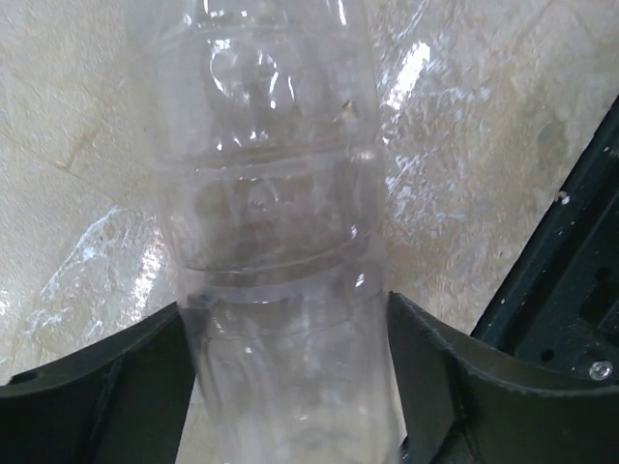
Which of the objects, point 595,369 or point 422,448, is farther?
point 595,369

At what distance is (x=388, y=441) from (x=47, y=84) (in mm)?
201

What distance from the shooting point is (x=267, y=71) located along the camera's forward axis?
0.128 metres

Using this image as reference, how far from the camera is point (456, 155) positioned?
14.4cm

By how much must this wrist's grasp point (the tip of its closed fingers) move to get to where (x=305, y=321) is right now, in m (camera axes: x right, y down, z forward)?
(0.004, 0.010, 0.002)

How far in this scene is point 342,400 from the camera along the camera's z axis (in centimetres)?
16.4

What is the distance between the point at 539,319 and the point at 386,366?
0.221 ft

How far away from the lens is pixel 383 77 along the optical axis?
0.134 metres

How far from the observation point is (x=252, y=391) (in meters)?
0.159

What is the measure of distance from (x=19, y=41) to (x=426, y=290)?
0.565 feet

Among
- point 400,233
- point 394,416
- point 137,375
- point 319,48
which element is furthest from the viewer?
point 394,416

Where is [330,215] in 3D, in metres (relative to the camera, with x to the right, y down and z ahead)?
(0.005, -0.007, 0.141)

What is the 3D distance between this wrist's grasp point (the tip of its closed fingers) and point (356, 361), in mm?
40

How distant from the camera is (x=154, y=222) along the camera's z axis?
0.143 m

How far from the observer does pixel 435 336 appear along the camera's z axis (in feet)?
0.305

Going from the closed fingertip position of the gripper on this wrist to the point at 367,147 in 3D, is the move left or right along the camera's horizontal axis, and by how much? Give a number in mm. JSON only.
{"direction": "right", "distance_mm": 27}

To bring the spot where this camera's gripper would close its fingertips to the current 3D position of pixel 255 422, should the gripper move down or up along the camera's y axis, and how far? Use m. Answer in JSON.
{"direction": "down", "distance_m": 0.058}

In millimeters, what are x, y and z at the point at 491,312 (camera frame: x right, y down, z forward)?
(77, 34, 164)

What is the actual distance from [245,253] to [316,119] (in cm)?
5.6

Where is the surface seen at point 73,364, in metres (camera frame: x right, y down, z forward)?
(-0.050, 0.027, 0.077)

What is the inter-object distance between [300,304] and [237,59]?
3.59 inches

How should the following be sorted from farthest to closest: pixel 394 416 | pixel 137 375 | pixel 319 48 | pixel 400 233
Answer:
pixel 394 416 → pixel 400 233 → pixel 319 48 → pixel 137 375

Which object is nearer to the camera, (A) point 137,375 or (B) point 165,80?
(A) point 137,375

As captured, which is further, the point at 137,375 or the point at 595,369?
the point at 595,369

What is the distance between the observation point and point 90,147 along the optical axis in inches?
5.27

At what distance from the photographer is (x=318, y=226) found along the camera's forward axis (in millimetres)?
141

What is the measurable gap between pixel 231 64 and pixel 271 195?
46 mm
